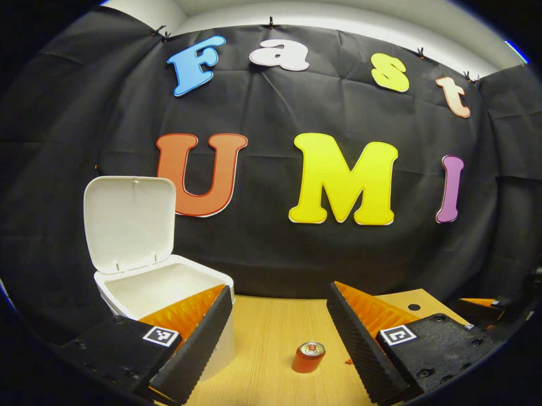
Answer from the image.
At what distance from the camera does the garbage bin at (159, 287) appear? 34.3 cm
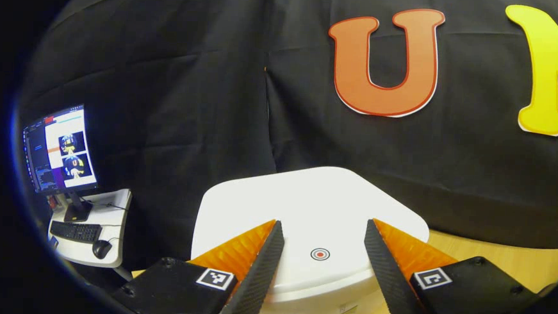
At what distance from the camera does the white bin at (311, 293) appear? 10.3 cm
